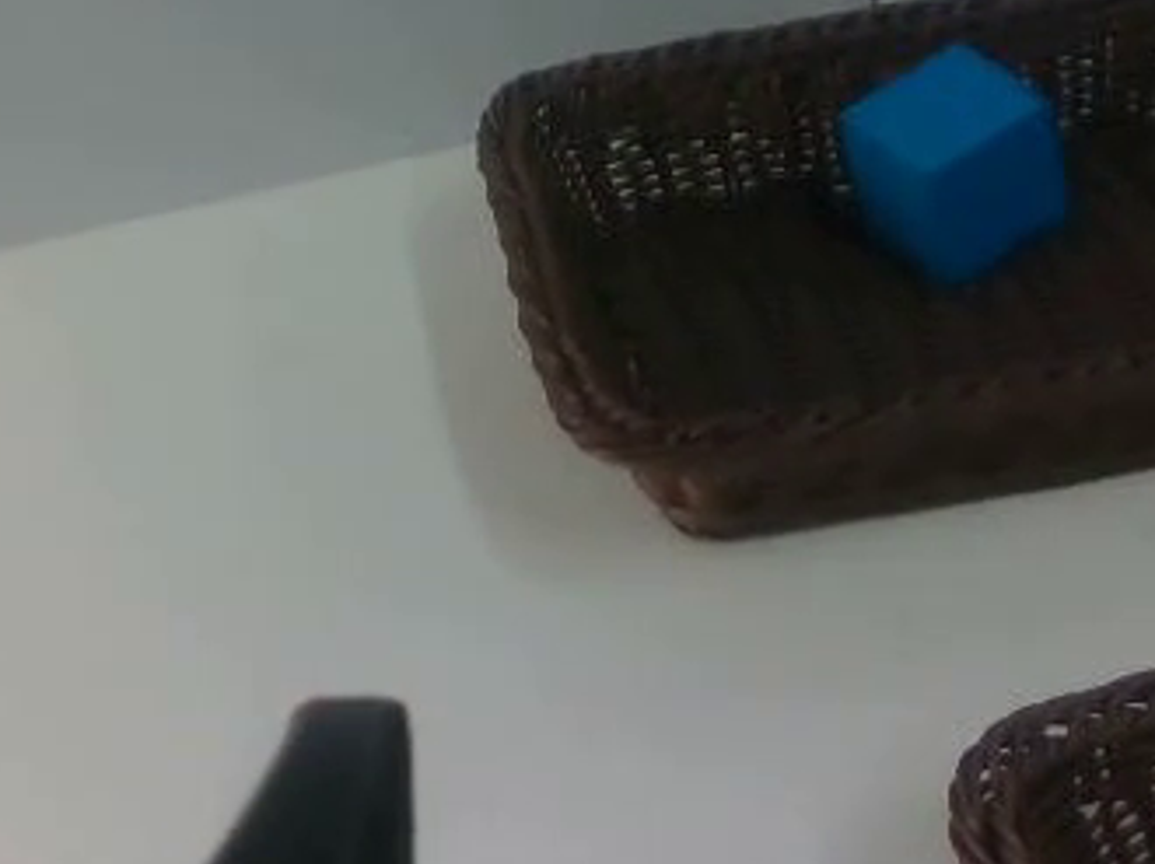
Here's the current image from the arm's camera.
For the blue cube, the width is 7.1 cm.
The camera sees the blue cube at a depth of 68.5 cm.
